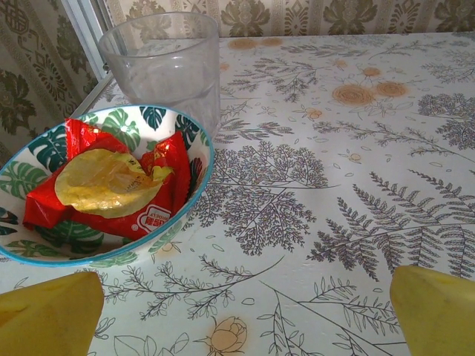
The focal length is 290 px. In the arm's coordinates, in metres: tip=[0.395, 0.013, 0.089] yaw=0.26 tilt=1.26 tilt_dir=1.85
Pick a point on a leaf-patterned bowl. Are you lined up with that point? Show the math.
Leaf-patterned bowl: pixel (200, 159)
Going straight down, the gripper lands at: (253, 350)
Offset right in the image ≈ -0.027 m
Offset up in the image ≈ 0.090 m
Image right, in the arm's axes = (cos(yaw), sin(yaw)) = (cos(0.26), sin(0.26)) = (0.966, 0.257)
Image up, in the arm's axes = (-sin(yaw), cos(yaw)) = (-0.257, 0.966)
Move = offset right × image right + offset up × image up = -0.027 × (0.966, 0.257) + 0.090 × (-0.257, 0.966) = (-0.049, 0.080) m
Goal = tip + move = (0.395, 0.013) + (-0.049, 0.080) = (0.346, 0.093) m
Distance to move = √((-0.049)² + 0.080²) = 0.094 m
Lined up (within 0.02 m)? 0.094 ≥ 0.02, so no
